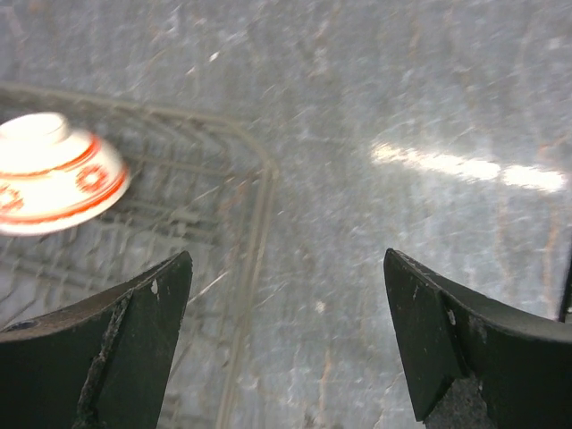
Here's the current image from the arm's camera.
Input: With the dish rack at (199, 194) as the reference, is the bowl at (63, 174) to its left or right in the image?
Output: Left.
Input: Determine whether a 14 in forward translation of the gripper leaves the fingertips short of the point level with the dish rack at (199, 194). Reply YES or NO.
Output: NO.
